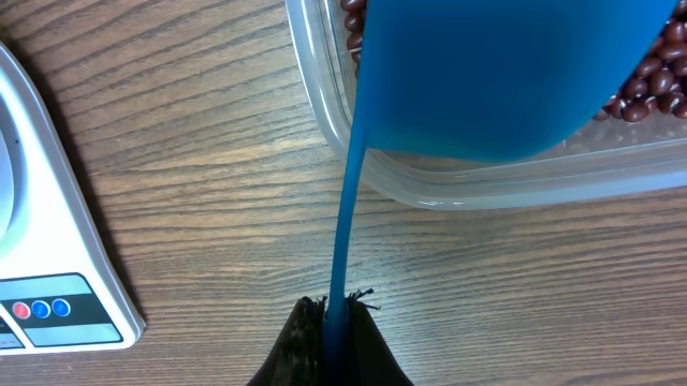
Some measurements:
depth order pixel 566,338 vs pixel 362,355 - farther = Pixel 566,338.
pixel 411,318 observed depth = 7.9 inches.
pixel 280,281 camera range = 8.0 inches.
distance from camera to pixel 657,295 = 7.1 inches.
